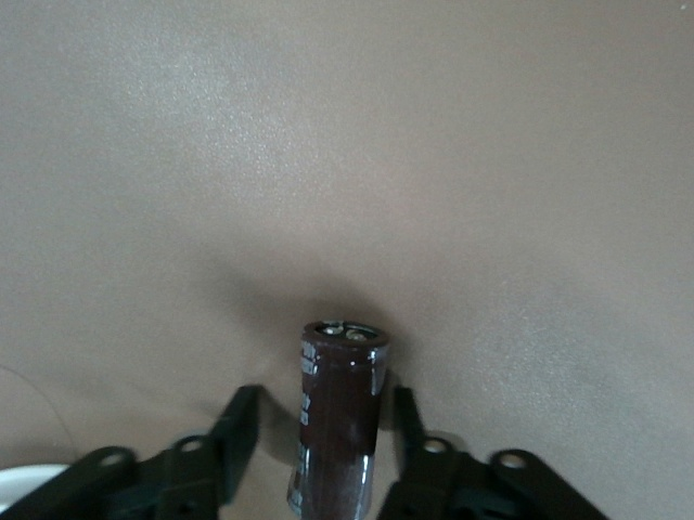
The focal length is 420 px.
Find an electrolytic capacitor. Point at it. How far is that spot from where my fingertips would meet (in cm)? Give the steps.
Where the fingertips would meet: at (324, 423), depth ≈ 16.4 cm
Electrolytic capacitor: at (337, 412), depth ≈ 13.0 cm
Forward = object depth − fingertip depth = 13.0 − 16.4 = -3.4 cm
Right of the fingertips ≈ 0.6 cm
Down from the fingertips ≈ -1.7 cm
Total distance = √(forward² + right² + down²) = √((-3.4)² + 0.6² + (-1.7)²) = 3.8 cm
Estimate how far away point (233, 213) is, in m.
0.151
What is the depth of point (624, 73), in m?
0.148
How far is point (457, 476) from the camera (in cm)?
10.6
